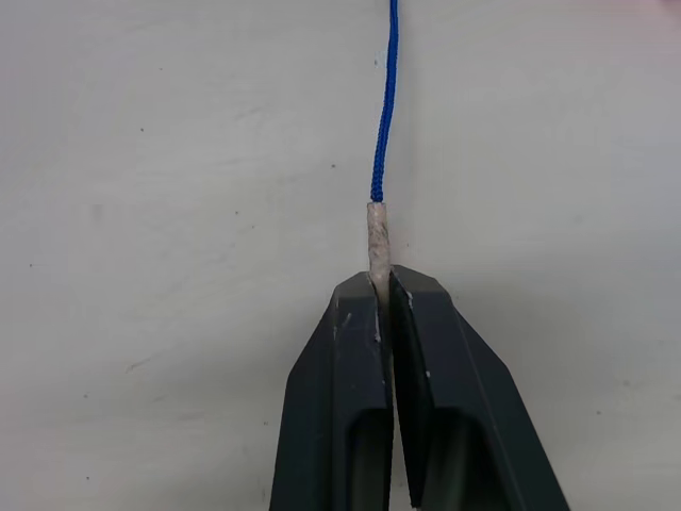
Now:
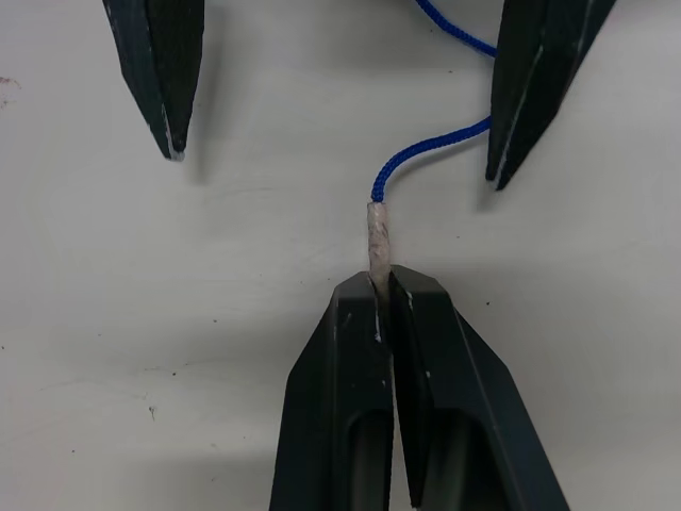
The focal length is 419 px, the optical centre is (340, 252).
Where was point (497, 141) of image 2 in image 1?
moved
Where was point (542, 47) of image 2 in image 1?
moved
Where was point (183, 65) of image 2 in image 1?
out of view
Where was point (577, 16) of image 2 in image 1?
moved
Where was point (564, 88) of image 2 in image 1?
moved
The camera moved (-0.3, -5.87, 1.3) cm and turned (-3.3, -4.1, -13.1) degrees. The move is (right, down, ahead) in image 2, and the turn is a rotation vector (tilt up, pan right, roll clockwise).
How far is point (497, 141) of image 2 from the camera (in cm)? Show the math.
Match in image 1: it moved, so can't triangulate
Depth ≈ 8.8 cm
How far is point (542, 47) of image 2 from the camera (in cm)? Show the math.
Match in image 1: it moved, so can't triangulate
Depth ≈ 7.1 cm
